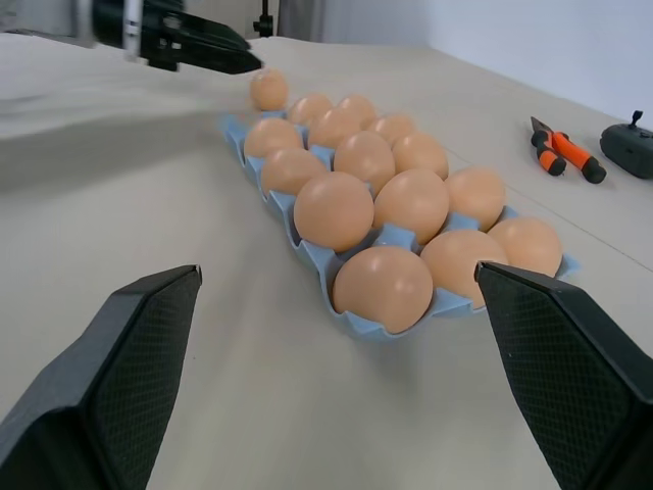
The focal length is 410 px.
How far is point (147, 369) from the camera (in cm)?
7.0
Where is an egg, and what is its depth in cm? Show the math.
Position in the image: (384, 285)
Endpoints: (341, 268), (428, 303)
Span in pixels = sqrt((428 - 341)**2 + (303 - 268)**2) = 94 px
Real span ~ 4.2 cm
Distance = focal length * real span / span in pixels = 410 * 4.2 / 94 = 18.3 cm
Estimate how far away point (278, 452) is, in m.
0.148
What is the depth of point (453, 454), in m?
0.153
